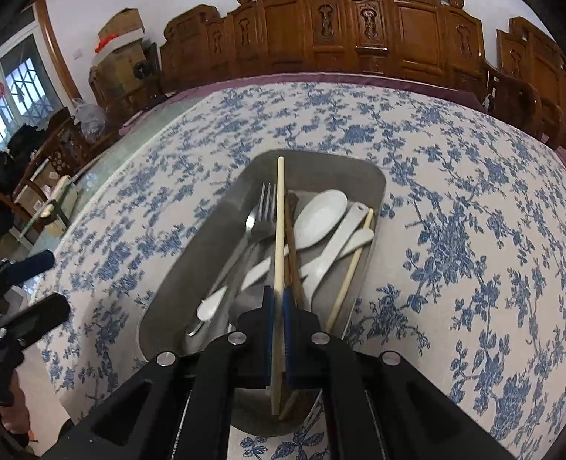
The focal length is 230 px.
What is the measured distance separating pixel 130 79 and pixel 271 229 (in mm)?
1832

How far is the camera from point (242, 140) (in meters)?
0.35

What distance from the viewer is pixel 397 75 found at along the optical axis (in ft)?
2.65

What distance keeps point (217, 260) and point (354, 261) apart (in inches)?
4.56

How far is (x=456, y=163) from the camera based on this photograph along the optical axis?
23.8 cm

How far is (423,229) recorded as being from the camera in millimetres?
189

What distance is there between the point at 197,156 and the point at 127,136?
50.5 cm

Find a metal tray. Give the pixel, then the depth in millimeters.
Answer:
[202,255], 171 millimeters

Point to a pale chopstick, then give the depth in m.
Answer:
[279, 225], 0.152 m

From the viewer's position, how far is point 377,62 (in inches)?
32.04

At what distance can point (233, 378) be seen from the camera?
0.201ft

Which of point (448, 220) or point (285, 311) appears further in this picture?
point (448, 220)

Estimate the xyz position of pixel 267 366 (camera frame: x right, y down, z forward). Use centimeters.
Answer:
(-0.5, 4.6, 6.7)

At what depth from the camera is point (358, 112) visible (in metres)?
0.35

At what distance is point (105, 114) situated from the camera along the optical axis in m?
1.13

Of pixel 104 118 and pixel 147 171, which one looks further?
pixel 104 118

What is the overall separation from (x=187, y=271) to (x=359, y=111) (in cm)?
37.9

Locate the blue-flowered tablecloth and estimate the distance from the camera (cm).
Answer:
[445,173], 23.0 cm

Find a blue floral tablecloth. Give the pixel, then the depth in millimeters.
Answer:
(464, 218), 186 millimeters

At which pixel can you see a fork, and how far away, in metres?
[258,221], 0.210 metres

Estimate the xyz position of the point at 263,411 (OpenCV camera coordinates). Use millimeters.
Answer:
(-13, 125, 121)
